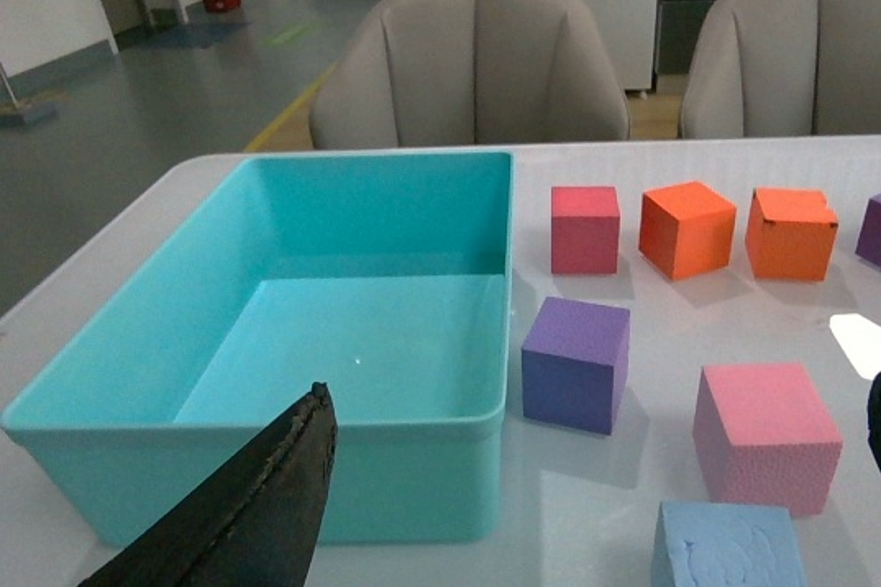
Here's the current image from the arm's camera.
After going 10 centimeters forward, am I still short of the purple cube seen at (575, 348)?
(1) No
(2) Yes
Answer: 2
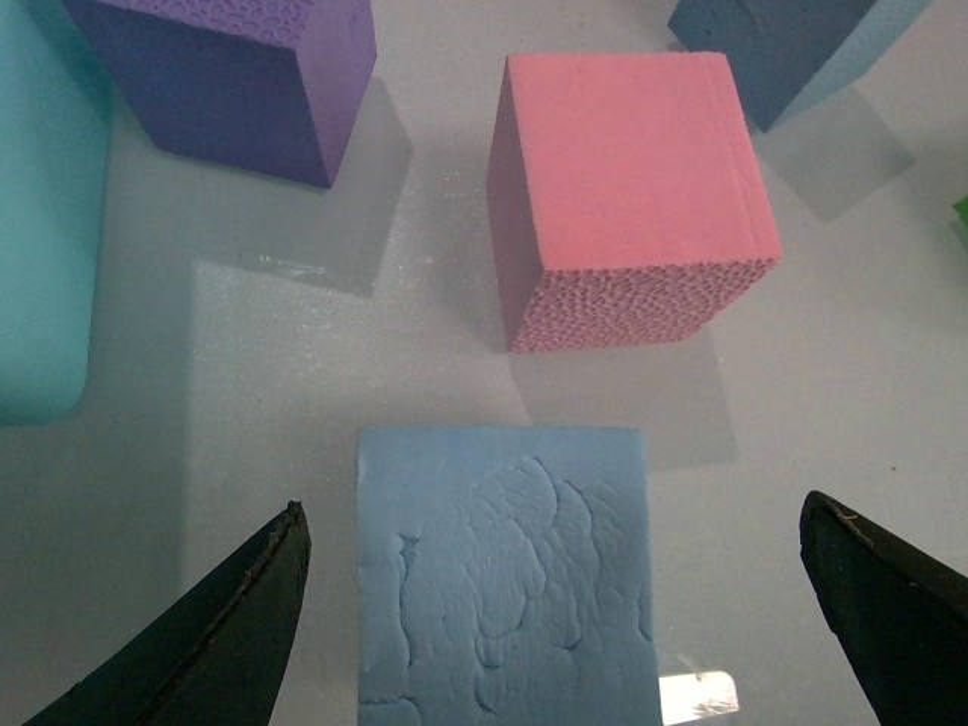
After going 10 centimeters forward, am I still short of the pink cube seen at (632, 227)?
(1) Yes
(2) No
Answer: 2
